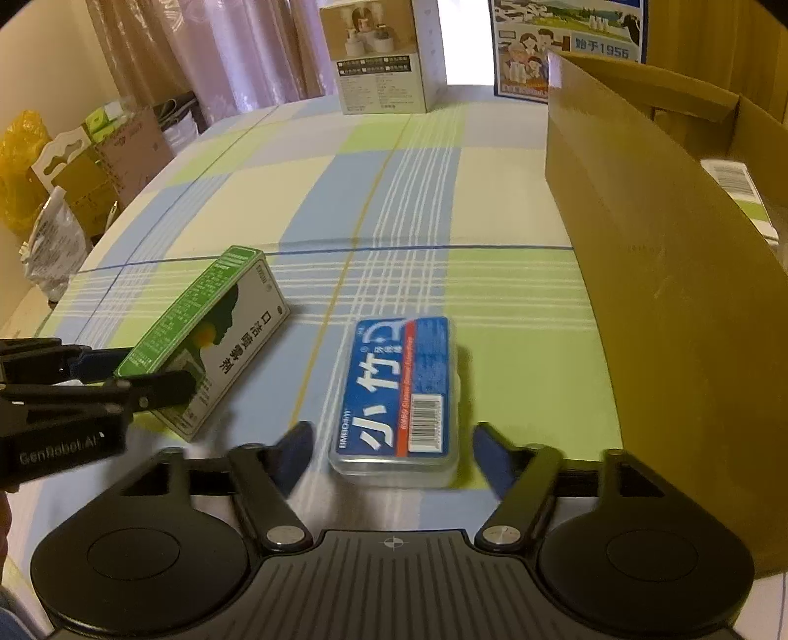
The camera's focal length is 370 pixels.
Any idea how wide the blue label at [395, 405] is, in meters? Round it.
roughly 0.04 meters
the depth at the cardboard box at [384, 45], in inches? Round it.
roughly 15 inches
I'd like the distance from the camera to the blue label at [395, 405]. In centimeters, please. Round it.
roughly 14 centimeters
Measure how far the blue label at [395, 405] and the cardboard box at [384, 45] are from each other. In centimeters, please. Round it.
roughly 47 centimeters
